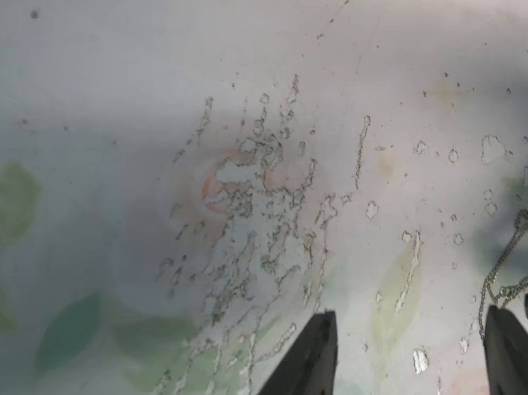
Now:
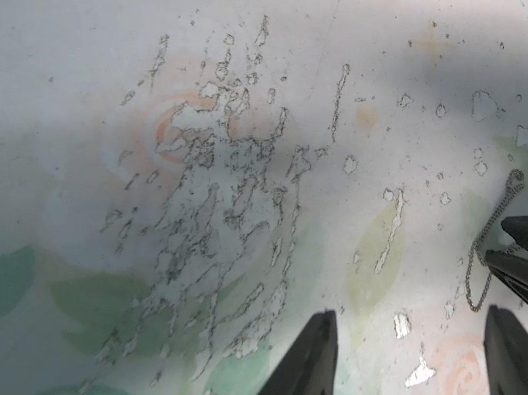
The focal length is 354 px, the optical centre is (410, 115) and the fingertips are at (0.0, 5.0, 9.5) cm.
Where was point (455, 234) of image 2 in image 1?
[468, 272]
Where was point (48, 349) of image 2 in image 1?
[111, 387]
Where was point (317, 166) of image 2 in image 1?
[342, 212]
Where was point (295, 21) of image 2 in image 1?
[321, 79]
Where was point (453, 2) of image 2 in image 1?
[463, 53]
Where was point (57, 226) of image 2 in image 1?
[119, 275]
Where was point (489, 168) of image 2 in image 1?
[498, 209]
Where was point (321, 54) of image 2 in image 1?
[345, 108]
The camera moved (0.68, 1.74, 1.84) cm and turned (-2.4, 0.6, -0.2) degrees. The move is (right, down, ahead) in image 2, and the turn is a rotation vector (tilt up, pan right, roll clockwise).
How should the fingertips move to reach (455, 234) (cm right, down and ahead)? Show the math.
Same point in image 1: (468, 272)
Lens distortion: small, but non-square pixels can throw off triangulation
Depth ≈ 19.6 cm
Right of the camera ≈ 2.5 cm
Down from the camera ≈ 6.1 cm
From the fingertips = (right, down, depth) - fingertips = (2.5, 6.1, 19.6) - (0.0, 5.0, 9.5) = (2.5, 1.1, 10.1) cm
Between the fingers? no
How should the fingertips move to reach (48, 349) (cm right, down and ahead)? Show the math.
Same point in image 1: (111, 387)
Lens distortion: small
Without the rotation = (111, 387) rotated by (2.4, -0.6, 0.2) degrees = (113, 365)
Parallax in x = 113 - 48 = 65 px
Pixels from centre = 113 - 410 = -297 px
Depth = (focal length * move right - pixels from centre * move ahead) / parallax = (354 * 0.68 - (-297) * 1.84) / 65 = (240.72 - (-546.48)) / 65 = 787.2 / 65 = 12.1 cm
Right of the camera ≈ -12.5 cm
Down from the camera ≈ 7.5 cm
From the fingertips = (right, down, depth) - fingertips = (-12.5, 7.5, 12.1) - (0.0, 5.0, 9.5) = (-12.5, 2.5, 2.6) cm
Between the fingers? no
